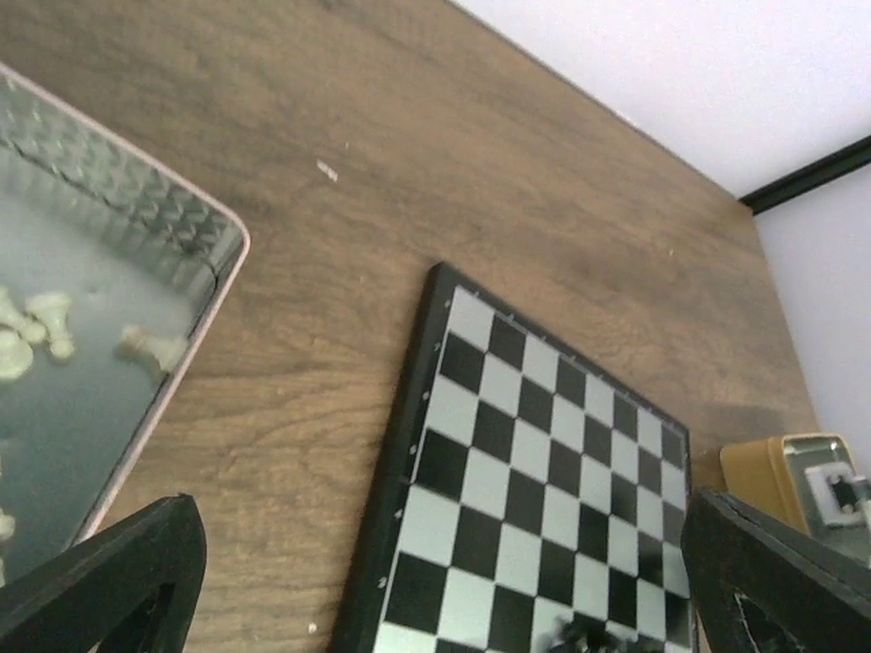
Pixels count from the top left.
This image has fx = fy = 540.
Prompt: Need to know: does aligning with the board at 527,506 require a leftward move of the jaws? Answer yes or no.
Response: No.

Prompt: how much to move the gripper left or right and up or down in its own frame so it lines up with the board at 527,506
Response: Right by 5 centimetres / down by 15 centimetres.

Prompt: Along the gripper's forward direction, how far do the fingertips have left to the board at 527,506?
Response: 17 centimetres.

